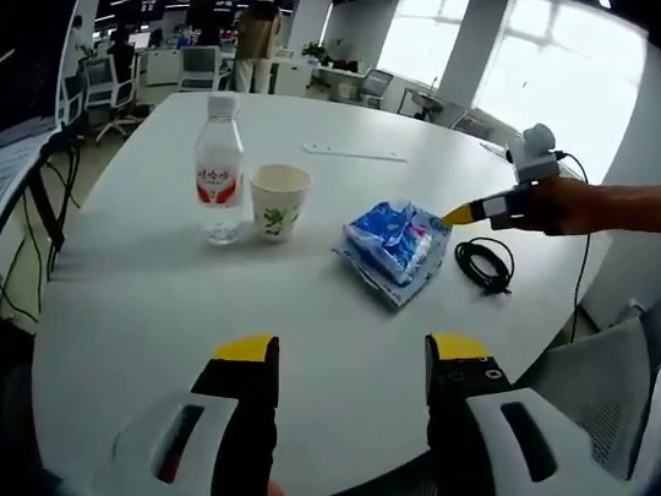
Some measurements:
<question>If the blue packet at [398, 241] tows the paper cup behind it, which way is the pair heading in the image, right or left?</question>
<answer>right</answer>
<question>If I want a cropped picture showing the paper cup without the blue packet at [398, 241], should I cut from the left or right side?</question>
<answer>right</answer>
